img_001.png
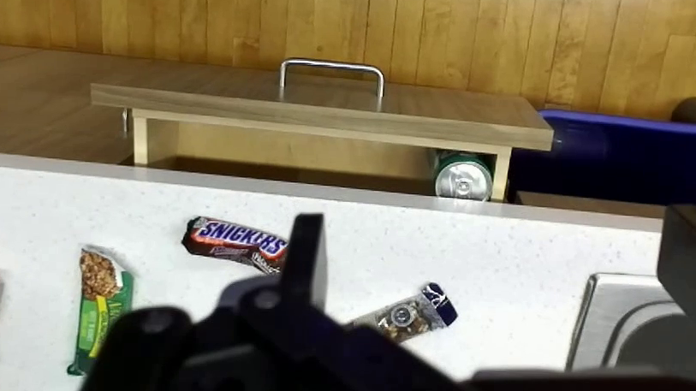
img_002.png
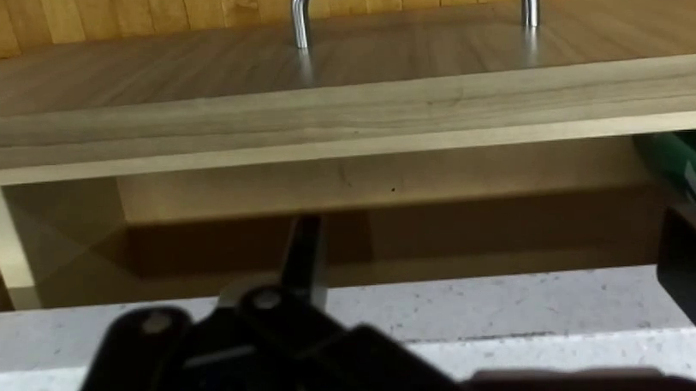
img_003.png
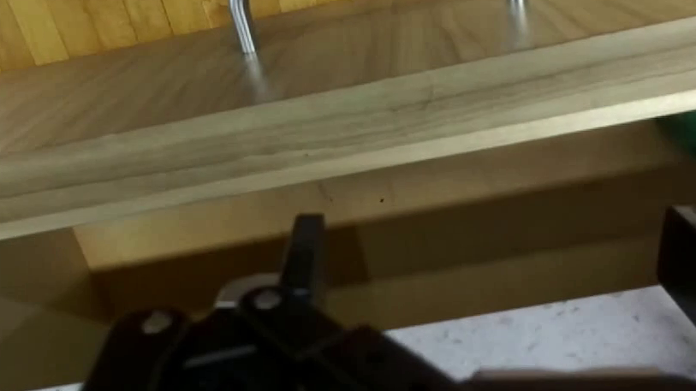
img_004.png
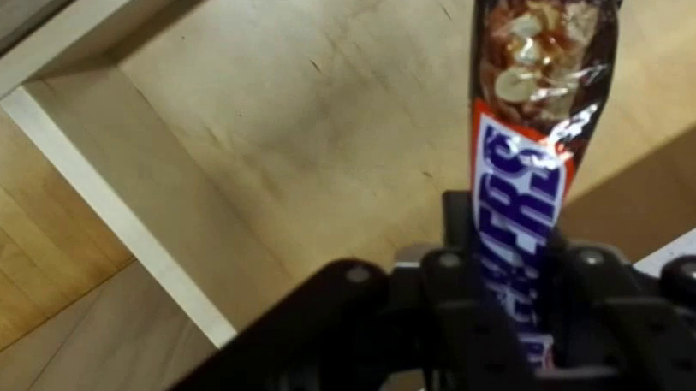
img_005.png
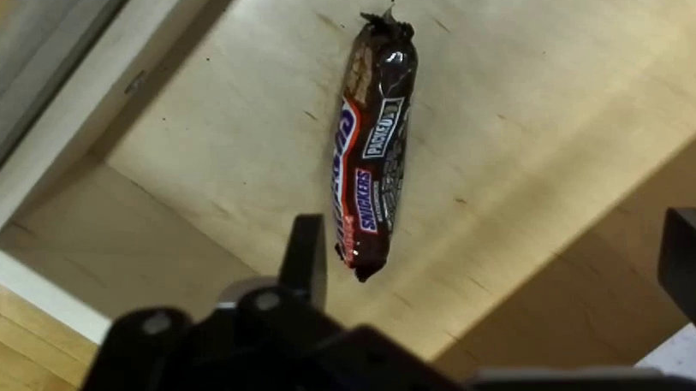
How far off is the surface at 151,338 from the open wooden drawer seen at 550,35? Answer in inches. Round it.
~9 inches

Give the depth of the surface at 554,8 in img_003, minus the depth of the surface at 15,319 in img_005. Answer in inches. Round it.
-40 inches

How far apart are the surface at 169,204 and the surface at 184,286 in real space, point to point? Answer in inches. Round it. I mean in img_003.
~6 inches

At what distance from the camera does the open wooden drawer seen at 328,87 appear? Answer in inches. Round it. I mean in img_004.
~13 inches

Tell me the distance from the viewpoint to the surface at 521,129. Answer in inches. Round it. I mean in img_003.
~7 inches

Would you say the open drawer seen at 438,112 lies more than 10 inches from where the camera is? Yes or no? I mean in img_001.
Yes

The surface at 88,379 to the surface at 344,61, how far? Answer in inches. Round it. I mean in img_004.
~19 inches

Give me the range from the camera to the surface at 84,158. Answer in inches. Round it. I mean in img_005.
~12 inches

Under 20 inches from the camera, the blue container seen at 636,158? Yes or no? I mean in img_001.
No

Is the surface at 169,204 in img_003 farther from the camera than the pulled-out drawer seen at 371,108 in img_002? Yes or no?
No

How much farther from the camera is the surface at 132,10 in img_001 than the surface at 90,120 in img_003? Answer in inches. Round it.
45 inches

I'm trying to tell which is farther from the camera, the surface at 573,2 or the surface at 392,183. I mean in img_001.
The surface at 573,2

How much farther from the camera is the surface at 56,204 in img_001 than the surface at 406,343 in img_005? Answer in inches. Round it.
8 inches

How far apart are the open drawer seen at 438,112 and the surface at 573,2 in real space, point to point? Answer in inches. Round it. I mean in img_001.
~33 inches

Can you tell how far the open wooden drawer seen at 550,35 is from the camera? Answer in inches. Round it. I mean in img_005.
~11 inches

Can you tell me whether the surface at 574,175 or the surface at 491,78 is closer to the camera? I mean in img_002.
The surface at 491,78

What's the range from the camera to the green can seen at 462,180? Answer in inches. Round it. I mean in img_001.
~23 inches

